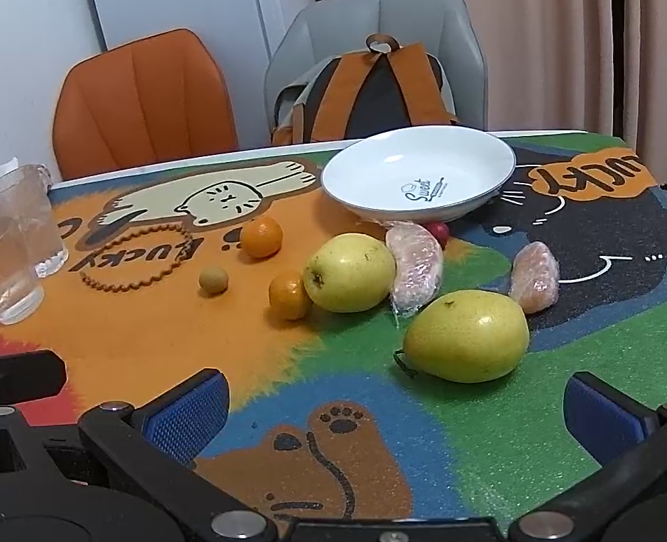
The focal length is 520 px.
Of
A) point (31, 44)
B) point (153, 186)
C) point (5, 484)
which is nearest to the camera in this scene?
point (5, 484)

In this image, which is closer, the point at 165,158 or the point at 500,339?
the point at 500,339

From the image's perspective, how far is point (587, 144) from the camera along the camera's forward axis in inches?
23.28

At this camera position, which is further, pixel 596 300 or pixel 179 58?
pixel 179 58

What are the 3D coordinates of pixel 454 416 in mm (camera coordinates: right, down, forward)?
(76, 95, 322)

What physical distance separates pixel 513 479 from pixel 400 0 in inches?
38.99

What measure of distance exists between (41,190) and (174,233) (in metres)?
0.177

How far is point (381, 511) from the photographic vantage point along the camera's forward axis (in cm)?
27.9

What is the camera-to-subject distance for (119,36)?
1.263 metres

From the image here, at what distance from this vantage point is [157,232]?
61.5cm

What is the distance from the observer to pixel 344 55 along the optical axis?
988 millimetres

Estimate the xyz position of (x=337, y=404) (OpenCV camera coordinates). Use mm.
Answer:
(1, 92, 352)

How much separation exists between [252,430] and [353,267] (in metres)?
0.139

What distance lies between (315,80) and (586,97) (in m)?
1.075

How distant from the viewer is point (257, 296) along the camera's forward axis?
47.0 centimetres

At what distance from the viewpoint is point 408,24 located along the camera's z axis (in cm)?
97.4

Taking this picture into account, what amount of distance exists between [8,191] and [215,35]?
0.887 metres

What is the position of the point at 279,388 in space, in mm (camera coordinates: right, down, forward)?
(-40, 85, 375)

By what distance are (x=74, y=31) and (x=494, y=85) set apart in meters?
1.319

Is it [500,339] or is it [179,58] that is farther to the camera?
[179,58]

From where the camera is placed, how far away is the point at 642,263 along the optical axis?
0.395 m

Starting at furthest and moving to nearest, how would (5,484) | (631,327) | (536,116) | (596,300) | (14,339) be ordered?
(536,116), (14,339), (596,300), (631,327), (5,484)

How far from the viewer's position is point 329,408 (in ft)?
1.149
